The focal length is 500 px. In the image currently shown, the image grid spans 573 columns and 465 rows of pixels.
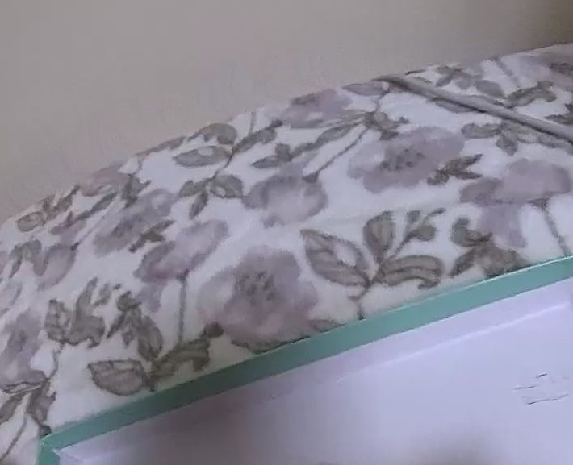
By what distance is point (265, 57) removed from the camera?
416 mm

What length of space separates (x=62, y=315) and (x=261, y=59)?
0.846 feet

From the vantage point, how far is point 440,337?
0.205 m

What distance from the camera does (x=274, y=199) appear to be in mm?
327

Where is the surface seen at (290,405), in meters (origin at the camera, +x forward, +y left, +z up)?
(0.213, -0.001, -0.077)

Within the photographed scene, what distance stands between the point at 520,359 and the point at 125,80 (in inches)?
15.85

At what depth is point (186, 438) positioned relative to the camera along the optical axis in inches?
8.74

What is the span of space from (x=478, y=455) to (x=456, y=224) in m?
0.129

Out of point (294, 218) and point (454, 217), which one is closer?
point (454, 217)

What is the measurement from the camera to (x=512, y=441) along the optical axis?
0.543 feet

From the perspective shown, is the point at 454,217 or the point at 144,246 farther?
the point at 144,246

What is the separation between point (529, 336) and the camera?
0.637 ft

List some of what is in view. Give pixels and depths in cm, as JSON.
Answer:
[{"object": "floral bed", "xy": [257, 197], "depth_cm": 33.7}]

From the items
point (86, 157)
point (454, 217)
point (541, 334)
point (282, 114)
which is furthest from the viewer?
point (86, 157)

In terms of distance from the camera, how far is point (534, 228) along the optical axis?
23.6 centimetres

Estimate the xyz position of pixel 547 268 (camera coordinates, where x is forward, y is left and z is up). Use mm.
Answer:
(187, -108, -12)

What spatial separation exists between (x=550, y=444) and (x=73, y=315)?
12.23 inches

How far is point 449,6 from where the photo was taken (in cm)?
38.5
